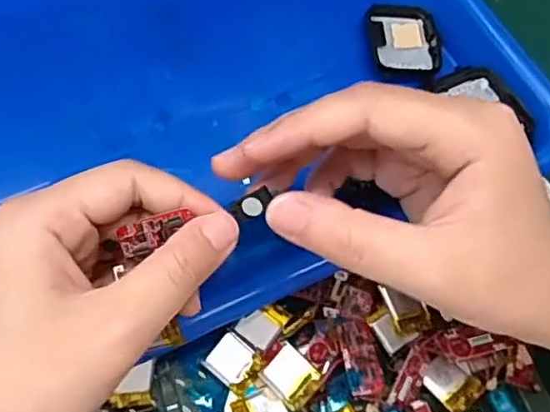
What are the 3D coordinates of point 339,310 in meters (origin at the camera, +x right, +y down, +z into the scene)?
(0.026, 0.044, 0.286)

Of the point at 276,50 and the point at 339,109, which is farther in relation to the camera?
the point at 276,50

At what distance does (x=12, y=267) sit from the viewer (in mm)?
186

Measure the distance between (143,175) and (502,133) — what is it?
11.9cm

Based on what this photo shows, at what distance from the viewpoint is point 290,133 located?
0.208 metres

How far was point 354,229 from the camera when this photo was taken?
8.13 inches

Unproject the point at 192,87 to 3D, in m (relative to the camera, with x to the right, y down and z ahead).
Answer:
(-0.043, -0.061, 0.314)

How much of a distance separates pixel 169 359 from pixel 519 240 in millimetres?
146

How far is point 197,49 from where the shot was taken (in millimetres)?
323

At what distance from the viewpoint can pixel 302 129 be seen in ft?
0.680

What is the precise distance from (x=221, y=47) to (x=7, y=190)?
0.437 feet

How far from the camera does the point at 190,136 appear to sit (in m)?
0.303

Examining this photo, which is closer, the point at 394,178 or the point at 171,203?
the point at 171,203

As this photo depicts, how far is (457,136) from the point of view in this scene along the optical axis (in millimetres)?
210

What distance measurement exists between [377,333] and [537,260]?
8.9 cm

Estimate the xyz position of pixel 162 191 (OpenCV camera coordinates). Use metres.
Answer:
(-0.039, -0.006, 0.214)

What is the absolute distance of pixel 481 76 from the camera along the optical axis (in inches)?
12.98

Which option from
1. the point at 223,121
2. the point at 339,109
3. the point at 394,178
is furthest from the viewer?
the point at 223,121

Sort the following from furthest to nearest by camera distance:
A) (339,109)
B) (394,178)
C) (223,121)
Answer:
1. (223,121)
2. (394,178)
3. (339,109)

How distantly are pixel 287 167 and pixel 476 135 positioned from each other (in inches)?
2.68

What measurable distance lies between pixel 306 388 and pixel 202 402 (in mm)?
45

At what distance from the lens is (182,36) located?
32.4 centimetres

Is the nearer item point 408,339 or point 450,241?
point 450,241
